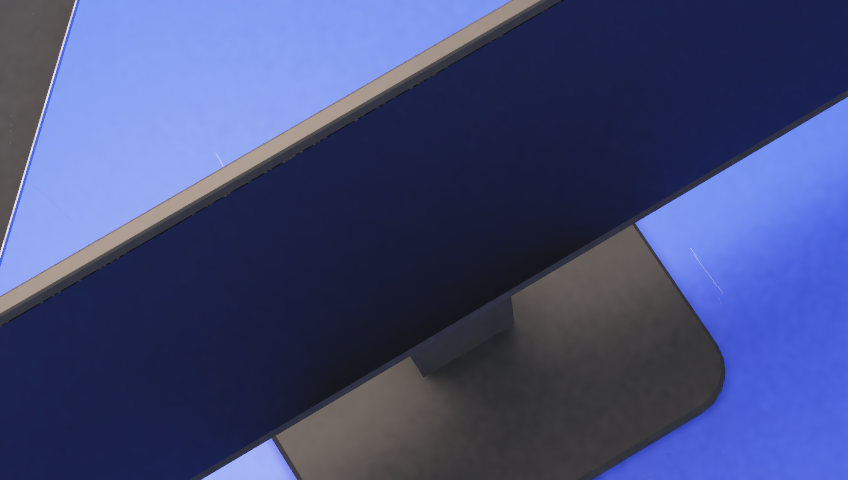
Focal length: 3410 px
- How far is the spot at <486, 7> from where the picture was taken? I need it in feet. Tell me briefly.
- Close to 6.0 feet.
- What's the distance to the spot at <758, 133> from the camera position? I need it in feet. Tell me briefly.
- About 5.5 feet from the camera.
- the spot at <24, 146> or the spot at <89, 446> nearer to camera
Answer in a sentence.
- Pretty sure it's the spot at <89, 446>.
